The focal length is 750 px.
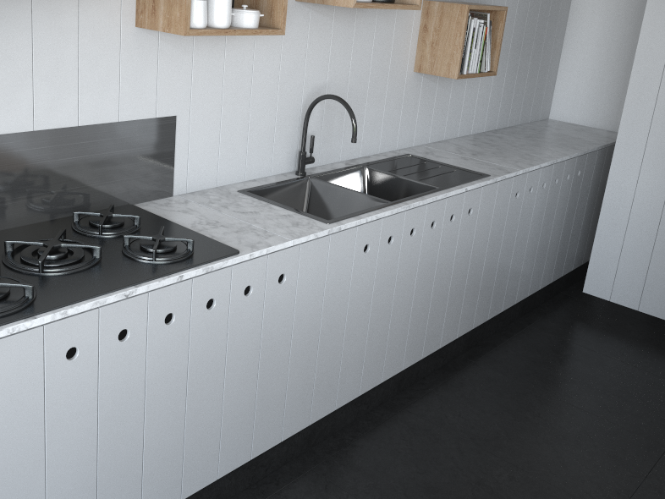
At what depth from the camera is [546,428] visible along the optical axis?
126 inches

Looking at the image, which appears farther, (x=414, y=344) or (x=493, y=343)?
(x=493, y=343)

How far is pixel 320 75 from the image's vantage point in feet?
10.3

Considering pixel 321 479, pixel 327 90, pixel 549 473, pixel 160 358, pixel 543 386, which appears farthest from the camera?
pixel 543 386

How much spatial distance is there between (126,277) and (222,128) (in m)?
0.98

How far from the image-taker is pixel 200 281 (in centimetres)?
211

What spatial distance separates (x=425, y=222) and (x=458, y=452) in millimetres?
893

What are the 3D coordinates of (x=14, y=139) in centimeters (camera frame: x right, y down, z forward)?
(-93, -32, 213)

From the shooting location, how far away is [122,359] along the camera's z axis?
6.45ft

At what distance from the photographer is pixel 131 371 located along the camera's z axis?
201 cm

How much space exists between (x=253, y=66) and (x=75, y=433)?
1.51 meters

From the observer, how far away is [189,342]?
215 centimetres

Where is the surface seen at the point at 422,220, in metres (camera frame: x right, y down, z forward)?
(0.36, -0.12, 3.01)

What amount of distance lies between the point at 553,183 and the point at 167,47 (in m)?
2.32

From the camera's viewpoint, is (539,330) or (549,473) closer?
(549,473)

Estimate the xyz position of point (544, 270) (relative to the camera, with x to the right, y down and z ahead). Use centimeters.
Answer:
(118, 11, 426)

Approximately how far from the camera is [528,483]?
2.83 meters

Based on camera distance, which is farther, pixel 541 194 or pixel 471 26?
pixel 541 194

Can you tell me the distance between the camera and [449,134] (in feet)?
13.6

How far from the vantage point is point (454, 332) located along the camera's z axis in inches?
140

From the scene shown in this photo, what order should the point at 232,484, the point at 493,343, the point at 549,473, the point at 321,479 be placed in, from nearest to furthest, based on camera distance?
1. the point at 232,484
2. the point at 321,479
3. the point at 549,473
4. the point at 493,343

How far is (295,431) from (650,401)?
1.73 m

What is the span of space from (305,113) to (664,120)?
1.98m
